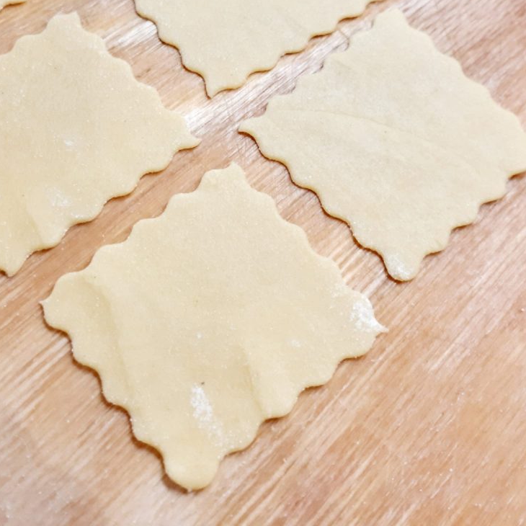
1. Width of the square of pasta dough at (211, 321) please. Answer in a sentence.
The span of the square of pasta dough at (211, 321) from edge to edge is 6.0 cm.
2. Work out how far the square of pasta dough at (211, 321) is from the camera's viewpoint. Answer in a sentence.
The camera is separated from the square of pasta dough at (211, 321) by 25.5 cm.
